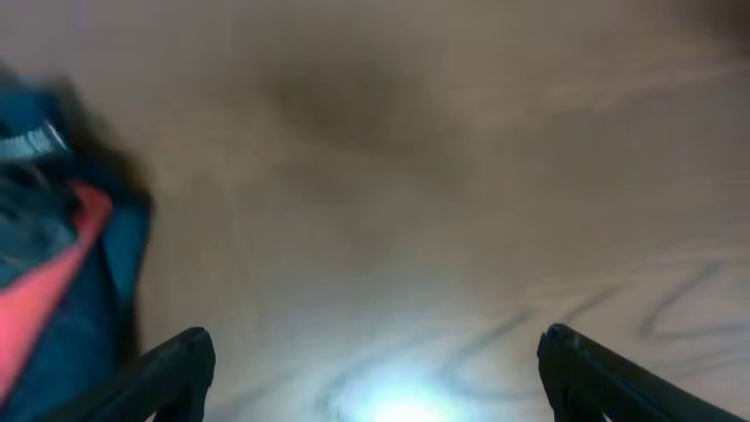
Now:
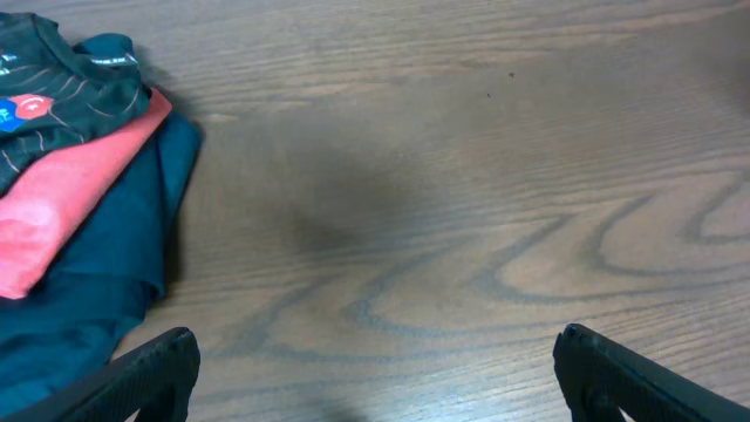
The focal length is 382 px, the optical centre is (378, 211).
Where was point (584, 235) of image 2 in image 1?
[544, 329]
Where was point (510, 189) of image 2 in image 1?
[477, 278]
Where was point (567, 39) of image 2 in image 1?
[558, 95]
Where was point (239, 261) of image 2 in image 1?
hidden
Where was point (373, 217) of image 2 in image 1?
[337, 308]
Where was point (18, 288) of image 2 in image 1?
out of view
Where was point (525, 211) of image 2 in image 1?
[490, 303]
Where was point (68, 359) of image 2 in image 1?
out of view
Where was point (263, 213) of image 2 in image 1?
[222, 302]
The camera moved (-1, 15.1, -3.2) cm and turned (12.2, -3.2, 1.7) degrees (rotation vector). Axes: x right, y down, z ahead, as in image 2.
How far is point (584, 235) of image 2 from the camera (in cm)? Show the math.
In image 1: (544, 329)
Lens distortion: small
Without the rotation = (544, 329) rotated by (-12.2, 3.2, -1.7) degrees = (593, 425)
Shift in y = 425 - 235 = 190 px
Pixels from centre = 425 - 211 = 214 px
Depth = (focal length * move down - pixels from centre * move ahead) / shift = (382 * 15.1 - 214 * (-3.2)) / 190 = (5768.2 - (-684.8)) / 190 = 6453 / 190 = 34.0 cm
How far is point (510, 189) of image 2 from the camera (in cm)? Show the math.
In image 1: (477, 278)
Lens distortion: small
Without the rotation = (477, 278) rotated by (-12.2, 3.2, -1.7) degrees = (511, 365)
Shift in y = 365 - 189 = 176 px
Pixels from centre = 365 - 211 = 154 px
Depth = (focal length * move down - pixels from centre * move ahead) / shift = (382 * 15.1 - 154 * (-3.2)) / 176 = (5768.2 - (-492.8)) / 176 = 6261 / 176 = 35.6 cm
